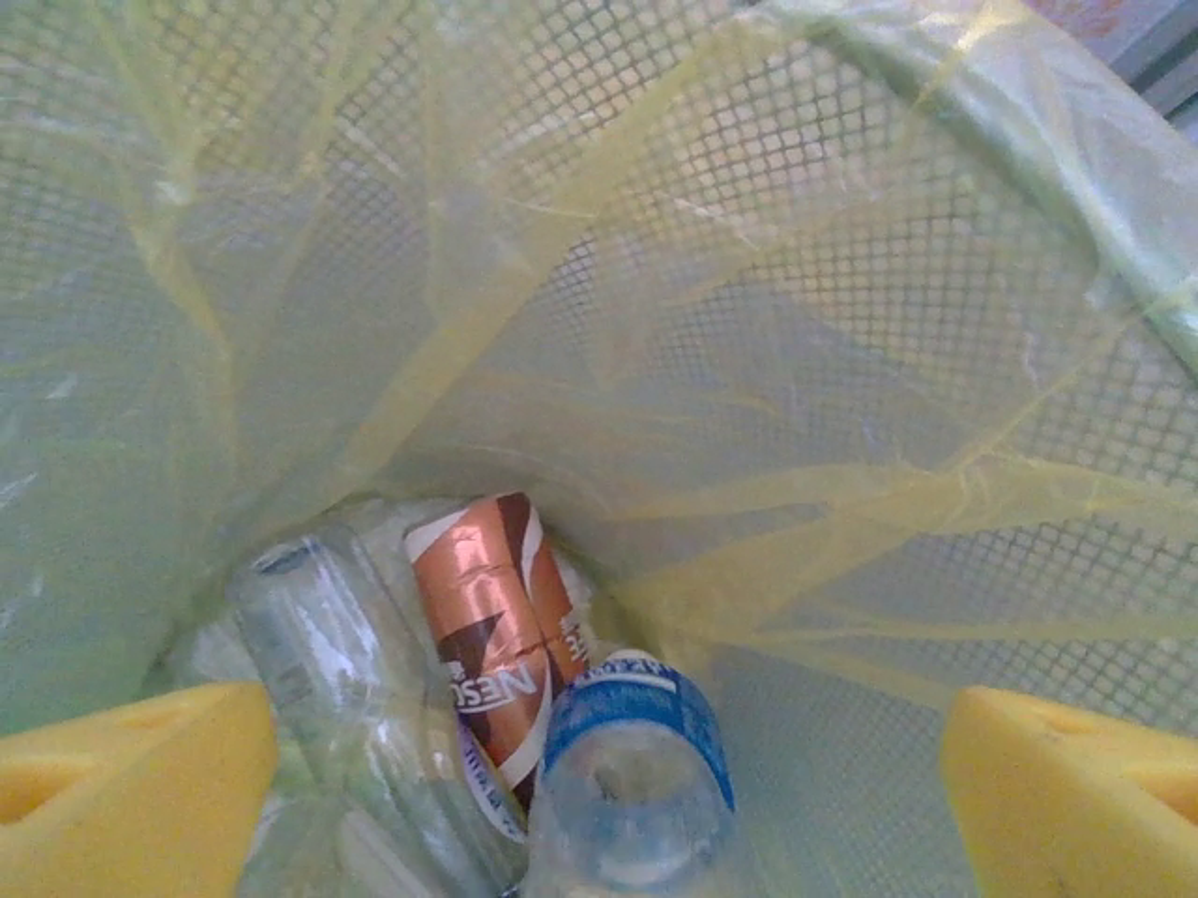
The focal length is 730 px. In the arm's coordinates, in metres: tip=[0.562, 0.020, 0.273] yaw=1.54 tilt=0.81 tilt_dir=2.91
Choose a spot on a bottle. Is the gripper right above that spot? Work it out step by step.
Bottle: pixel (356, 683)
Where the gripper would land: (501, 702)
Gap right in the image: about -0.055 m
Gap up in the image: about 0.007 m
Image right, in the arm's axes = (cos(yaw), sin(yaw)) = (cos(1.54), sin(1.54)) = (0.031, 1.000)
Image up, in the arm's axes = (-sin(yaw), cos(yaw)) = (-1.000, 0.031)
Move = gap right * image right + gap up * image up = -0.055 * (0.031, 1.000) + 0.007 * (-1.000, 0.031) = (-0.009, -0.055) m
New position = tip + move = (0.562, 0.020) + (-0.009, -0.055) = (0.553, -0.035) m
Distance to move = sqrt((-0.009)^2 + (-0.055)^2) = 0.056 m
Lined up (within 0.02 m)? 0.056 >= 0.02, so no
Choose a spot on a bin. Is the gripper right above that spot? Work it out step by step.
Bin: pixel (805, 294)
Where the gripper would land: (501, 702)
Gap right in the image: about 0.042 m
Gap up in the image: about 0.076 m
Image right, in the arm's axes = (cos(yaw), sin(yaw)) = (cos(1.54), sin(1.54)) = (0.031, 1.000)
Image up, in the arm's axes = (-sin(yaw), cos(yaw)) = (-1.000, 0.031)
Move = gap right * image right + gap up * image up = 0.042 * (0.031, 1.000) + 0.076 * (-1.000, 0.031) = (-0.075, 0.044) m
New position = tip + move = (0.562, 0.020) + (-0.075, 0.044) = (0.487, 0.064) m
Distance to move = sqrt((-0.075)^2 + 0.044^2) = 0.087 m
Lined up (within 0.02 m)? 0.087 >= 0.02, so no
